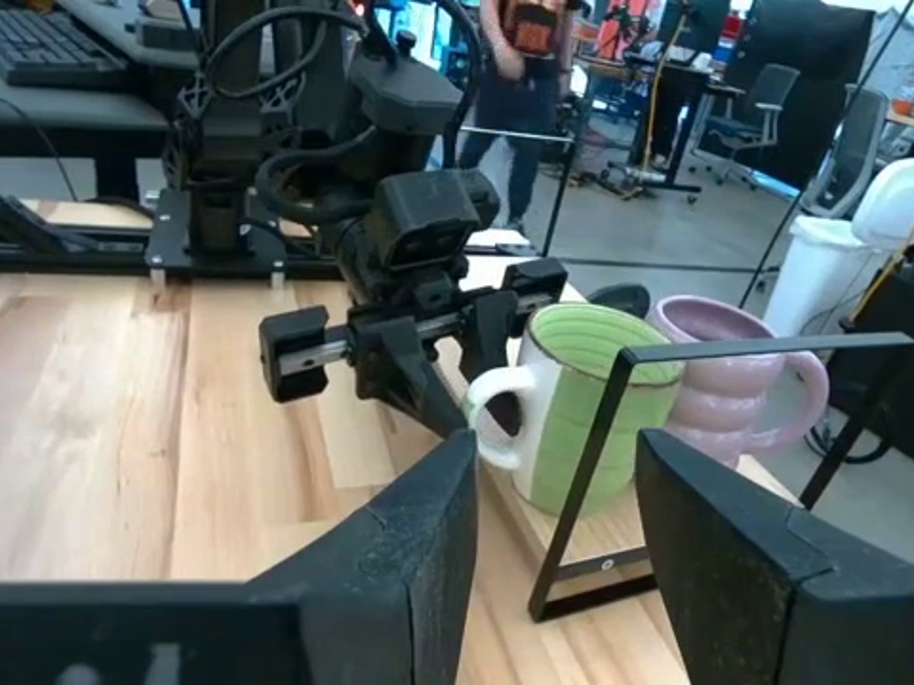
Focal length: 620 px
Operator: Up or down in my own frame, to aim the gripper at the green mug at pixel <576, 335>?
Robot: down
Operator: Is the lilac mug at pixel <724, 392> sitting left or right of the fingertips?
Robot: right
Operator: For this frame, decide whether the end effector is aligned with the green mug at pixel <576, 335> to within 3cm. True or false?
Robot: false
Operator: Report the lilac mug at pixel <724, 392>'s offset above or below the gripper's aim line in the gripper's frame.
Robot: down: 9.3cm
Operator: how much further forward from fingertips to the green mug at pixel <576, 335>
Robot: 23.5cm
